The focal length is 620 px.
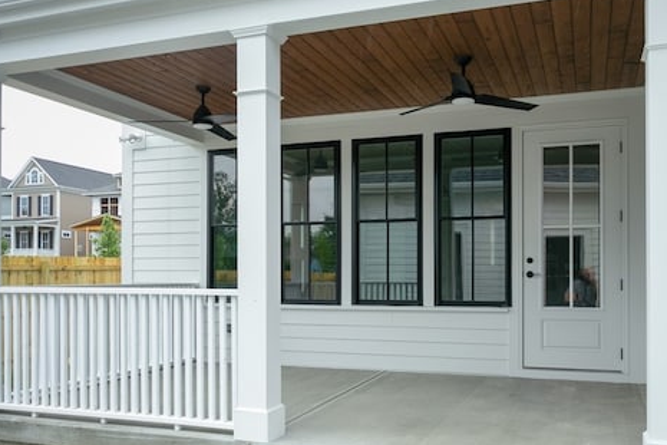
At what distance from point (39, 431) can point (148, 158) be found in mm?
3422

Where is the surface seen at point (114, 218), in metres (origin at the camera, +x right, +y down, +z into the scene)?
(-10.48, -0.17, 30.11)

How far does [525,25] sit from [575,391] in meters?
2.68

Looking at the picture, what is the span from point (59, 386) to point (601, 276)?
4.22 m

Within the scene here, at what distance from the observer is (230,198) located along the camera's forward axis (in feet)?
21.2

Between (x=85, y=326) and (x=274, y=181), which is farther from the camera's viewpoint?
(x=85, y=326)

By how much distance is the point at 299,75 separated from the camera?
4.74m

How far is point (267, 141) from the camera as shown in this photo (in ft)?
11.4

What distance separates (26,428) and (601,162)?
4663 millimetres

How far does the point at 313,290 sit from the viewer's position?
604cm

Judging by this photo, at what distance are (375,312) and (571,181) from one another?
6.85 feet

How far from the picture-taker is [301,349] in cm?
601

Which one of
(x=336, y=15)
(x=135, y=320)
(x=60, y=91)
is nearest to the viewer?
(x=336, y=15)

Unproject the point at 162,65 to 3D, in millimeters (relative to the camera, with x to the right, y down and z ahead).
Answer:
(-1233, -1137, 4551)

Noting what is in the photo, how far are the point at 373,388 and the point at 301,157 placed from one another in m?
2.48

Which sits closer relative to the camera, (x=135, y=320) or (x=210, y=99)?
(x=135, y=320)

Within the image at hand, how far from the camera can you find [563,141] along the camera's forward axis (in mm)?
5173

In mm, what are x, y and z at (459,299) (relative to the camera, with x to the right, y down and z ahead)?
(1129, 686, 5482)

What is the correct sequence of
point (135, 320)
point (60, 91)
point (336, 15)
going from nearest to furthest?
point (336, 15)
point (135, 320)
point (60, 91)

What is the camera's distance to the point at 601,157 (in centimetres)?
505

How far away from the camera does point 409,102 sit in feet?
18.1

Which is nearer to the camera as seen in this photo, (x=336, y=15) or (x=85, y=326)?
(x=336, y=15)

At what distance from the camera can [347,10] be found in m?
3.33
